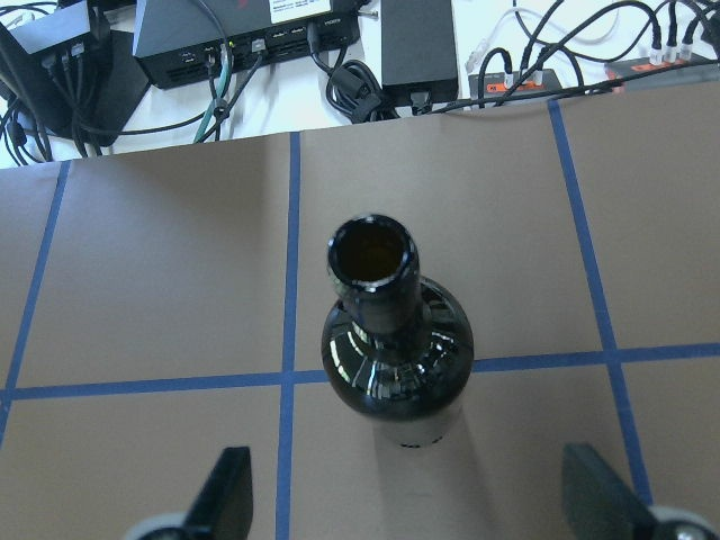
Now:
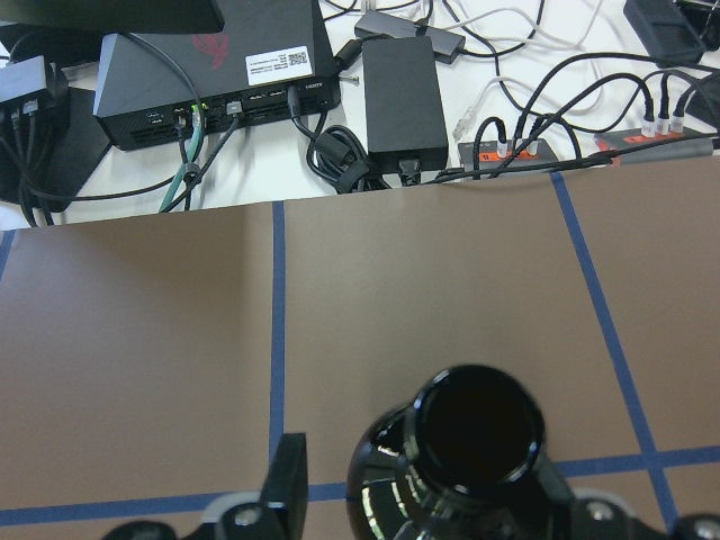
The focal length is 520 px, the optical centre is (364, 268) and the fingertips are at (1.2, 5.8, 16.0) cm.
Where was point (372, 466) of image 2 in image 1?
[337, 325]
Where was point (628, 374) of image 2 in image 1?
[599, 283]
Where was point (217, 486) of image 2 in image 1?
[240, 370]
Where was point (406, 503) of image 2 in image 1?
[360, 346]
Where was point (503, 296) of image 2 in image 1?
[494, 214]
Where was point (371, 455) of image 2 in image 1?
[338, 317]
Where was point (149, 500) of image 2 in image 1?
[186, 379]
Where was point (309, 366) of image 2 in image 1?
[319, 275]
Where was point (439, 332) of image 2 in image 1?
[433, 246]
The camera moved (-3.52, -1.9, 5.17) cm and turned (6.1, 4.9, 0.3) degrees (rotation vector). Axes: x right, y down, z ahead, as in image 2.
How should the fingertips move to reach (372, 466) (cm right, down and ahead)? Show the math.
Match in image 1: (337, 325)
Lens distortion: small
Corrected for the turn = (337, 325) rotated by (-6.1, -4.9, -0.3) degrees = (292, 383)
Shift in y = 383 − 466 = -83 px
Pixels from centre = 383 − 268 = 115 px
Depth = (focal length × move down − pixels from centre × move ahead) / shift = (520 × (-1.9) − 115 × 5.17) / (-83) = (-988 − 594.55) / (-83) = -1582.55 / (-83) = 19.1 cm
Right of the camera = (x − centre x) × depth / focal length = (372 − 364) × 19.1 / 520 = 0.3 cm
Down from the camera = (y − centre y) × depth / focal length = (466 − 268) × 19.1 / 520 = 7.3 cm
Offset = (right, down, depth) − fingertips = (0.3, 7.3, 19.1) − (1.2, 5.8, 16.0) = (-0.9, 1.5, 3.1) cm
Would the fingertips close on that exact spot? no
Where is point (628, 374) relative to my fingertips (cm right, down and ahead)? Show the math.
Match in image 1: (599, 283)
Lens distortion: small
Corrected for the turn = (599, 283) rotated by (-6.1, -4.9, -0.3) degrees = (549, 336)
Shift in x = 549 − 628 = -79 px
Pixels from centre = 549 − 364 = 185 px
Depth = (focal length × move right − pixels from centre × move ahead) / shift = (520 × (-3.52) − 185 × 5.17) / (-79) = (-1830.4 − 956.45) / (-79) = -2786.85 / (-79) = 35.3 cm
Right of the camera = (x − centre x) × depth / focal length = (628 − 364) × 35.3 / 520 = 17.9 cm
Down from the camera = (y − centre y) × depth / focal length = (374 − 268) × 35.3 / 520 = 7.2 cm
Offset = (right, down, depth) − fingertips = (17.9, 7.2, 35.3) − (1.2, 5.8, 16.0) = (16.7, 1.4, 19.3) cm
Would the fingertips close on that exact spot? no
